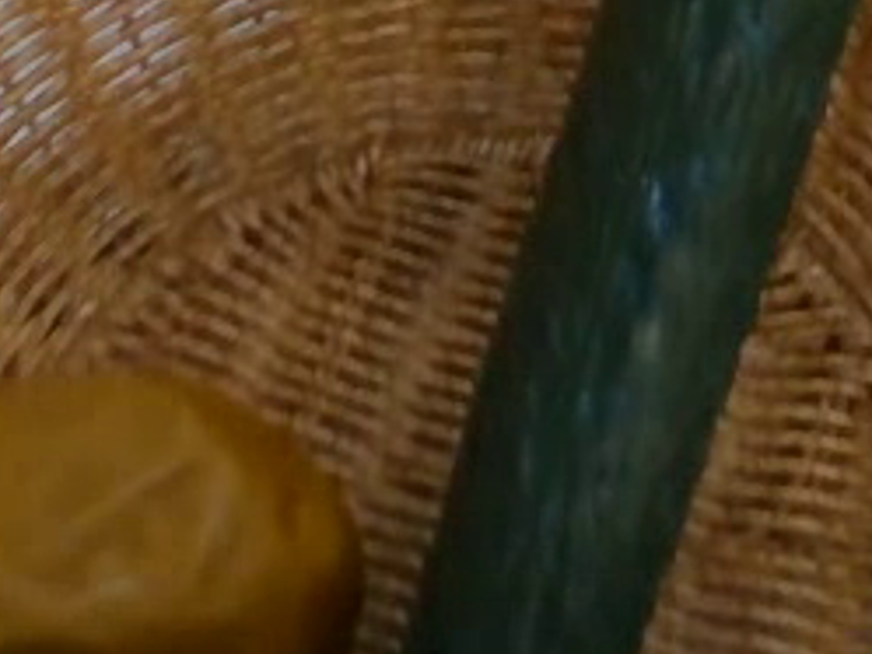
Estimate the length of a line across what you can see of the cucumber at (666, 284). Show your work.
Physical size ≈ 3.8 cm
Edge pixels: (524, 238), (754, 314)
Apparent size = √((754 - 524)² + (314 - 238)²) = 242 px
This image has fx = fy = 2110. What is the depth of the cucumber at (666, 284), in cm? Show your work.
Distance from the camera = focal length × physical size / apparent size = 2110 × 3.8 / 242 = 33.1 cm
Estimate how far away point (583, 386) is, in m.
0.32
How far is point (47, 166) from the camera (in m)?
0.41
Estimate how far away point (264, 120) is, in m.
0.42
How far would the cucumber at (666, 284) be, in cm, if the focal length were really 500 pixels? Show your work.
Distance from the camera = focal length × physical size / apparent size = 500 × 3.8 / 242 = 7.9 cm
